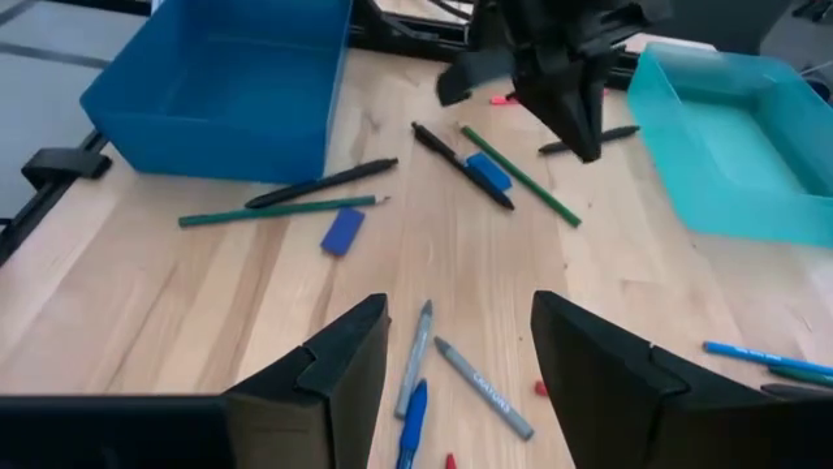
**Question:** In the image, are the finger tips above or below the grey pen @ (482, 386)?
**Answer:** above

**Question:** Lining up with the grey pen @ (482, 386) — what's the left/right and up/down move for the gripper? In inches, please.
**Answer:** 1.2 to the right / 5.4 down

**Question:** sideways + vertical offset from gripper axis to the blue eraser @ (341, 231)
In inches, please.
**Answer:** 2.9 to the left / 2.4 down

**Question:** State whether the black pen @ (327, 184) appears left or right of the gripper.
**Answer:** left

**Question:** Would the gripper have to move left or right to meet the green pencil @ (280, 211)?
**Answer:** left

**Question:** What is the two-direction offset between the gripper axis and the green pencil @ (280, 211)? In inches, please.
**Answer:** 5.0 to the left / 1.9 down

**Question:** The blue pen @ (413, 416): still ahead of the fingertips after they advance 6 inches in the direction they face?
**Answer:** no

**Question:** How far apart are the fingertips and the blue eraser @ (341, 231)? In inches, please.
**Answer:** 9.8

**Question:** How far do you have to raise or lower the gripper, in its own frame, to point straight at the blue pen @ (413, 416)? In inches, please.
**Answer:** 5.5 down

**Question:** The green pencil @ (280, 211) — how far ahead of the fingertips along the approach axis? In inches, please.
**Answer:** 9.6

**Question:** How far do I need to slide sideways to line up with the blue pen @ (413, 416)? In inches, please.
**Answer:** 0.6 to the left

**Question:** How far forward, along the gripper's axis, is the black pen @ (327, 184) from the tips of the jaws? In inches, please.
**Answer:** 10.7

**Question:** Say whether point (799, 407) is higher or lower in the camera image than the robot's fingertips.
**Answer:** lower

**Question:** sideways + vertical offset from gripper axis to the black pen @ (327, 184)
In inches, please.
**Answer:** 3.7 to the left / 1.3 down

